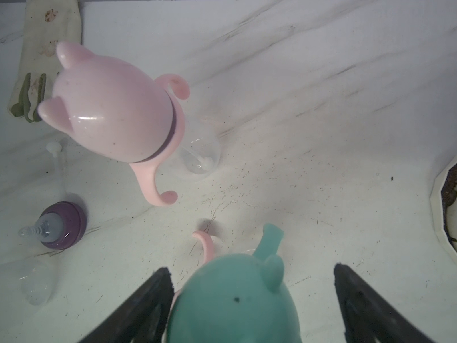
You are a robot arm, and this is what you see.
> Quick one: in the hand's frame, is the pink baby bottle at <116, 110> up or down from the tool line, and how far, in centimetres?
6.4 cm up
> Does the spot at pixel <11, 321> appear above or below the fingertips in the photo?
below
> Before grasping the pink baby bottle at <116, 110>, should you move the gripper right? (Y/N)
N
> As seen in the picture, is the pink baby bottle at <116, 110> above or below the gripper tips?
above
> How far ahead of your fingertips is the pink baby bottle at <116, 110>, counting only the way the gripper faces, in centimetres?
5.8 cm
